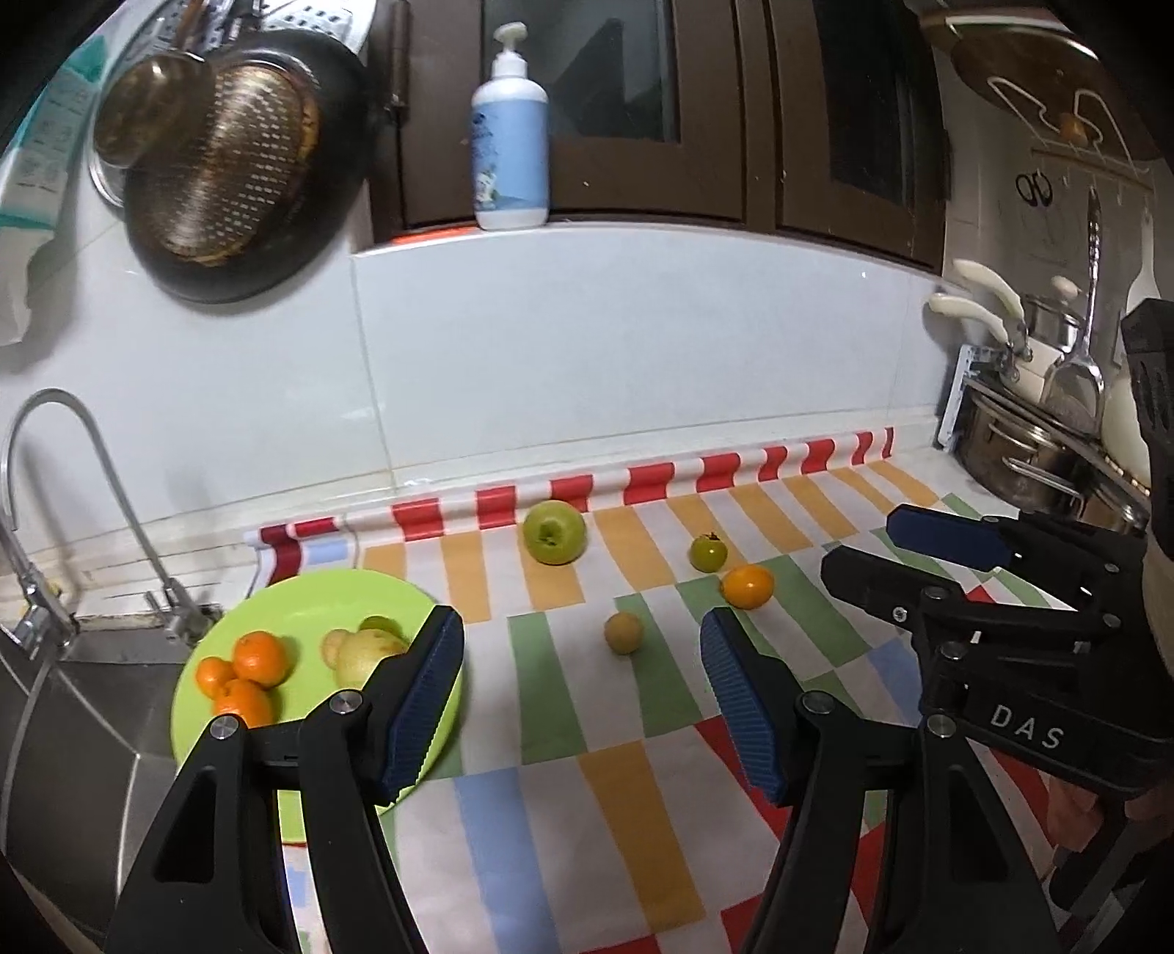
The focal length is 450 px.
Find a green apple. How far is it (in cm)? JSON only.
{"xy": [555, 530], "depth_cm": 33.4}
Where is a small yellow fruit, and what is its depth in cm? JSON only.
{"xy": [624, 632], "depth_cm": 27.1}
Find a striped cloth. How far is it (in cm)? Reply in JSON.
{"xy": [624, 793], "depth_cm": 19.7}
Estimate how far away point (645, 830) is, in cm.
17.8
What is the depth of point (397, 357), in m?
0.32
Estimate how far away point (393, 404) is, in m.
0.34
